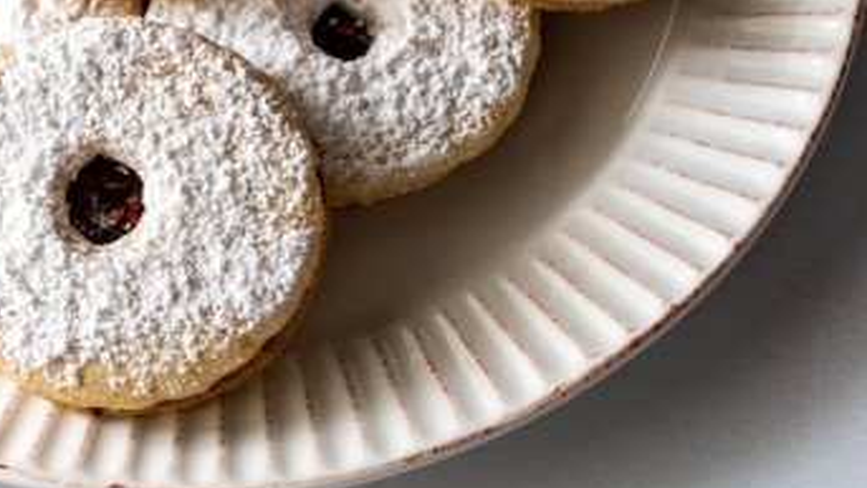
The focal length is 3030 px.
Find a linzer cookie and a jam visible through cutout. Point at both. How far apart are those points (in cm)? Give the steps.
Linzer cookie: at (122, 218), depth ≈ 46.1 cm
Jam visible through cutout: at (104, 201), depth ≈ 46.3 cm
Gap in the image plane ≈ 0.4 cm
Depth gap = 46.3 − 46.1 = 0.2 cm
Straight-line distance = √(gap in the image plane² + depth gap²) = √(0.4² + 0.2²) = 0.4 cm
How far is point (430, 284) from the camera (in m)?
0.481
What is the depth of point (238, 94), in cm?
46.3
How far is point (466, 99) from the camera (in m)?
0.475
